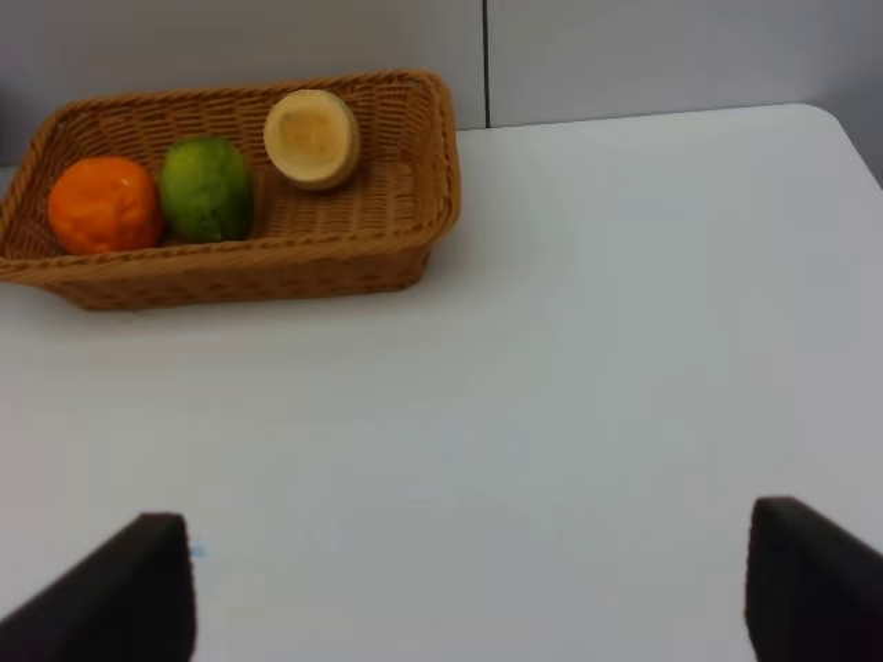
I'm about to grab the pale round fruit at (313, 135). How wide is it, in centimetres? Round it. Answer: 7 cm.
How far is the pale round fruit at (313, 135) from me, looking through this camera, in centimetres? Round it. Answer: 57 cm.
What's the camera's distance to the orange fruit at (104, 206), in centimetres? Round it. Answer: 52 cm.
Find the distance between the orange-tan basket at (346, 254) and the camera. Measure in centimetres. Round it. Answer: 48 cm.
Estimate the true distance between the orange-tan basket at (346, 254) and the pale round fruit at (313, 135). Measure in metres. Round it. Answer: 0.13 m.
